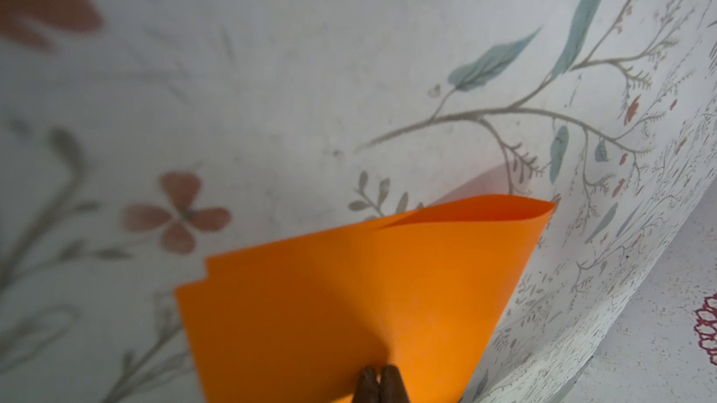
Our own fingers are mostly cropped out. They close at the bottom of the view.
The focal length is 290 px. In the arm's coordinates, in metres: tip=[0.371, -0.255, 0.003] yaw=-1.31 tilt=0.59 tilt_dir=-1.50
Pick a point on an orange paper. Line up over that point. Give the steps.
Orange paper: pixel (394, 289)
Going straight down, the gripper lands at: (371, 373)
Gap right in the image ≈ 0.006 m
Gap up in the image ≈ 0.035 m
Image right, in the arm's axes = (cos(yaw), sin(yaw)) = (cos(-1.31), sin(-1.31)) = (0.258, -0.966)
Image up, in the arm's axes = (-sin(yaw), cos(yaw)) = (0.966, 0.258)
Move = gap right · image right + gap up · image up = 0.006 · (0.258, -0.966) + 0.035 · (0.966, 0.258) = (0.035, 0.003) m
Target = tip + move = (0.371, -0.255) + (0.035, 0.003) = (0.406, -0.252) m
Distance to move = √(0.035² + 0.003²) = 0.035 m
Lined up to begin with (within 0.02 m)? 0.035 ≥ 0.02, so no
